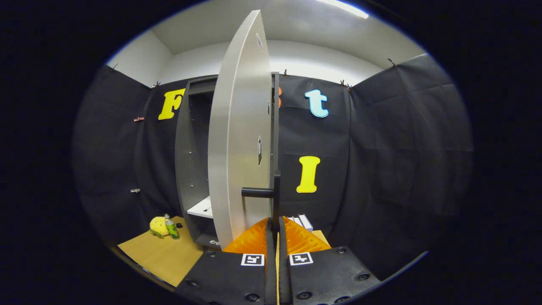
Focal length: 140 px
Please verify whether the lens is less than 0.3m from the spot at column 208, row 233. (Y/N) N.
Report the depth value at the shoe cabinet seen at column 192, row 161. 0.542m.
how far is the shoe cabinet seen at column 192, row 161 from the spot at column 178, row 112 in real life 0.571m.
is the spot at column 344, row 110 closer than 1.9m to the camera
(Y/N) Y.
